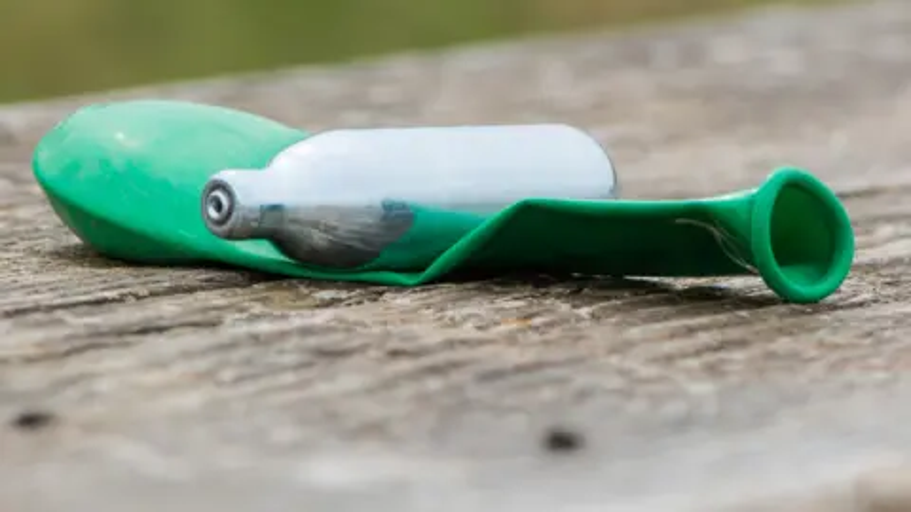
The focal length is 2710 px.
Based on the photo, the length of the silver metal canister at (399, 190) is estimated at 0.06 m.
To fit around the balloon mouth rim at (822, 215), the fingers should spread 0.02 m.
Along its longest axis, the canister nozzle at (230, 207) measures 0.01 m.
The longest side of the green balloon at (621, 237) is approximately 0.12 m.
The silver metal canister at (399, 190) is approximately 0.02 m in width.
